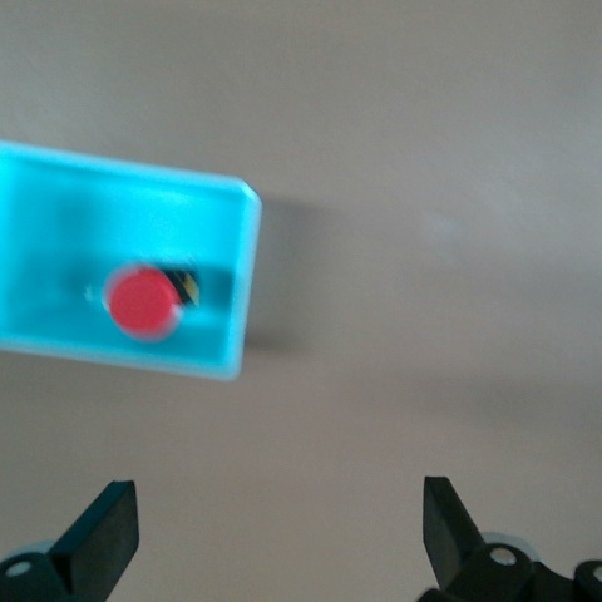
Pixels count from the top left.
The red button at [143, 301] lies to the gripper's left.
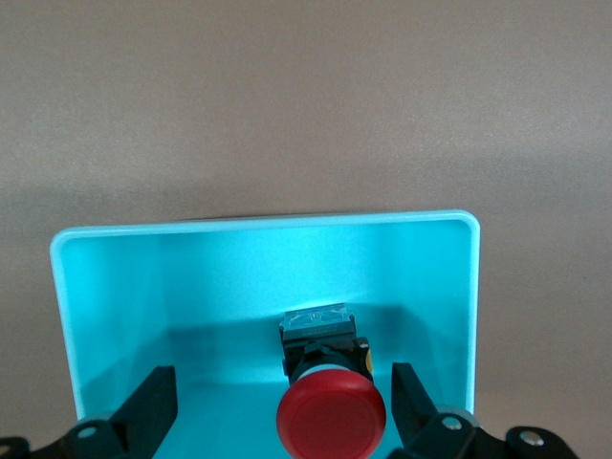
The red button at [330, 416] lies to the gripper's right.
